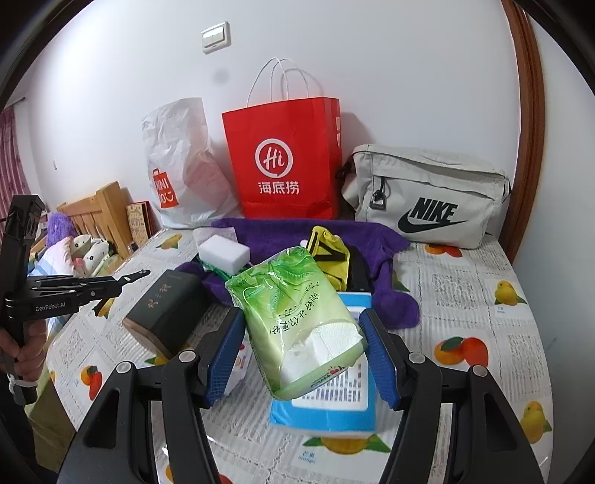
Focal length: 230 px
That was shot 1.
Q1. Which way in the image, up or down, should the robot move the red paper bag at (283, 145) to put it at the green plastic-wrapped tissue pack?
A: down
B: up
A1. A

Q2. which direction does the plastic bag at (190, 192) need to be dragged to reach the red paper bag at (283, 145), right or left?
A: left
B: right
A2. B

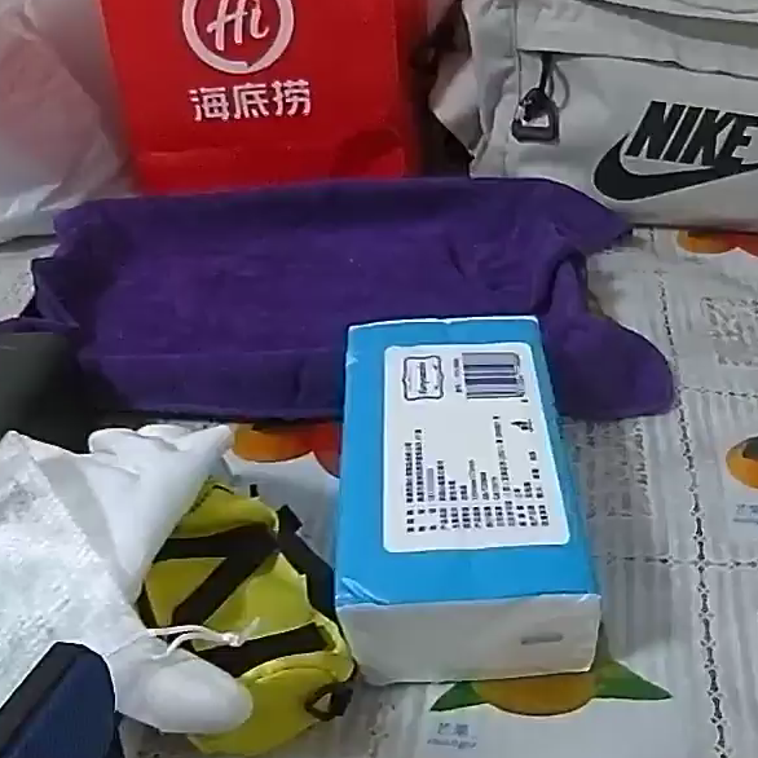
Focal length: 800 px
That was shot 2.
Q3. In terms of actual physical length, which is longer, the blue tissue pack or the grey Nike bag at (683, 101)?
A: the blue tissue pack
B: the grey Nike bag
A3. B

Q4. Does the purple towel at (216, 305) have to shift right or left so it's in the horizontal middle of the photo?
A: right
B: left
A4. A

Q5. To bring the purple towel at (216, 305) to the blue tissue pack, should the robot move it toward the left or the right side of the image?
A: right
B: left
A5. A

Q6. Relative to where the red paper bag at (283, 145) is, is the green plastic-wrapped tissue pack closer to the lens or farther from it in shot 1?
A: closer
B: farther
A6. A

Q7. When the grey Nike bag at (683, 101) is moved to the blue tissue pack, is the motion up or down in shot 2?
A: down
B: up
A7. A

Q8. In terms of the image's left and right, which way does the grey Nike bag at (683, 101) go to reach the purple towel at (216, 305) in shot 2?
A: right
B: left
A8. B

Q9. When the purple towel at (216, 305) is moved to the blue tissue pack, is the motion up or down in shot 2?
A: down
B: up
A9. A

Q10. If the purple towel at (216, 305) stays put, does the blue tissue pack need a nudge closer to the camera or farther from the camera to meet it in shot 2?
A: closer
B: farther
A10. B

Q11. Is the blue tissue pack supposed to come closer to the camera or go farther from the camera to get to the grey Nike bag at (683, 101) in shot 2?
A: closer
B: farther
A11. B

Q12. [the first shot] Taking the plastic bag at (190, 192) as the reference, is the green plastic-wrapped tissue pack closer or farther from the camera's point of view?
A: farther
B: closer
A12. B

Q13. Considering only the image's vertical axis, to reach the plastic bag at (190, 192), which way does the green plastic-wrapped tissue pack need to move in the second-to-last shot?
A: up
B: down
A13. A

